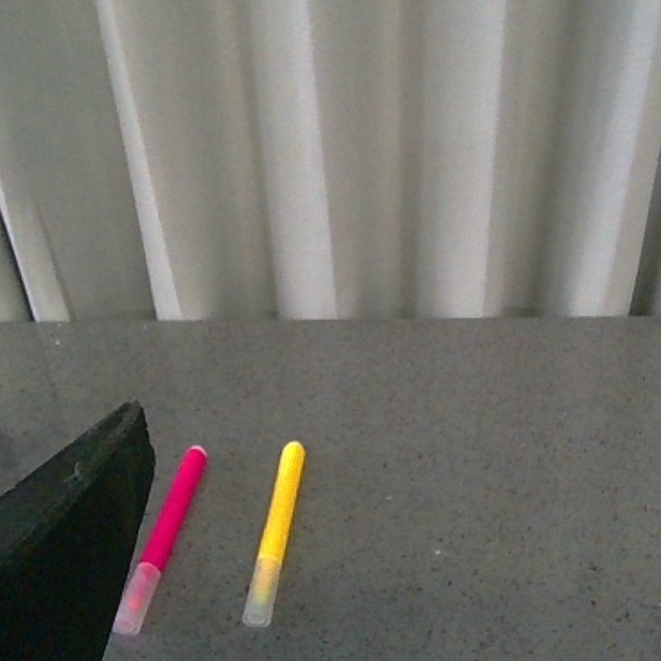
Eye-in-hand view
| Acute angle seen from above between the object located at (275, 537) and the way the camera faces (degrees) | 9° |
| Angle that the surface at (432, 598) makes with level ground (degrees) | 0° |
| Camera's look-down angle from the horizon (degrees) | 34° |
